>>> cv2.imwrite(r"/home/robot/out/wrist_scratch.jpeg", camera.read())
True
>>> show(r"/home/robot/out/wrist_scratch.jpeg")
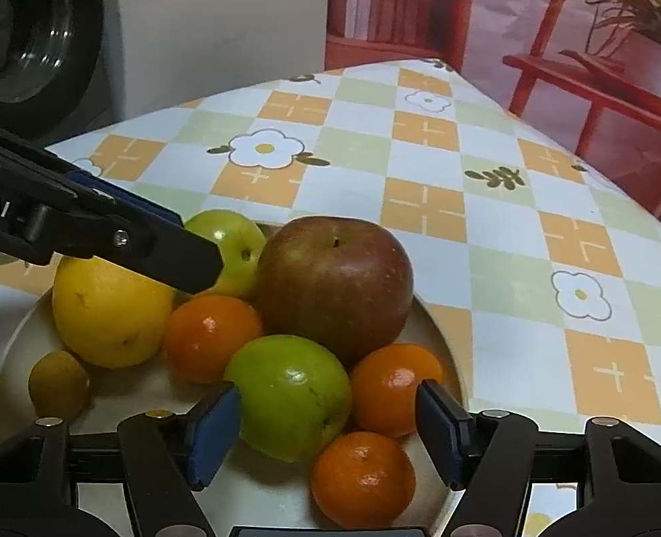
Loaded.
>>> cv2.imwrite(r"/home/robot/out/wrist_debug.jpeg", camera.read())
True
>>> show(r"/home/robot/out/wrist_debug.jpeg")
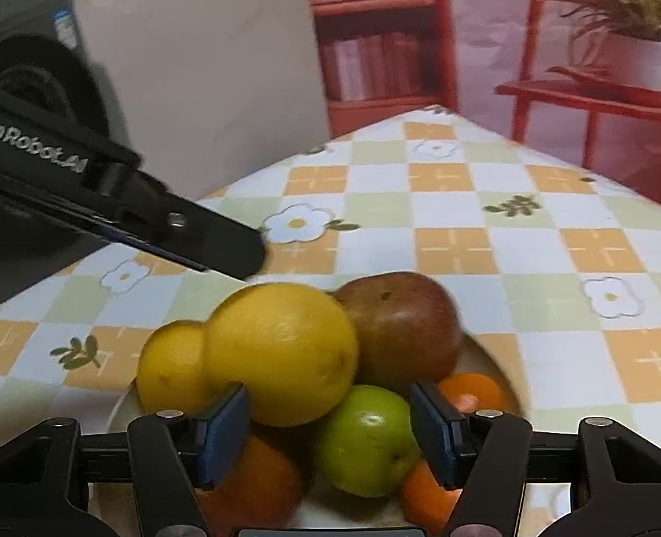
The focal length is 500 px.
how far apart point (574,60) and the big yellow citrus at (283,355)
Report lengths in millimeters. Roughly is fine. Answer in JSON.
{"result_mm": 727}
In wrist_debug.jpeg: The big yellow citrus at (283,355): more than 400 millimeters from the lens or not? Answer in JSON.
{"result": false}
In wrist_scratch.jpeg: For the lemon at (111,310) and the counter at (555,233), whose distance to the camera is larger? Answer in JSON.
{"result": "counter"}
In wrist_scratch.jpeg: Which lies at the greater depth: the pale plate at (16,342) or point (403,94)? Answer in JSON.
{"result": "point (403,94)"}
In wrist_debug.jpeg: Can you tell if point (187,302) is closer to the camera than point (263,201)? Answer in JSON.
{"result": true}
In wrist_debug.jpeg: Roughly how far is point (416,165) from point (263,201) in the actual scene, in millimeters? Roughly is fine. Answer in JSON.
{"result_mm": 144}
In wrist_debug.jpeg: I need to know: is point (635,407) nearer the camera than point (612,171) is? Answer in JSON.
{"result": true}
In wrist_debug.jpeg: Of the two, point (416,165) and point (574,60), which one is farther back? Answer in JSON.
{"result": "point (574,60)"}
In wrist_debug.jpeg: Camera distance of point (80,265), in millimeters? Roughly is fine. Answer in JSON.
{"result_mm": 388}
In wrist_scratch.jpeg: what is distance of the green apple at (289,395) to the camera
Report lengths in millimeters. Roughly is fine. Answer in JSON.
{"result_mm": 166}
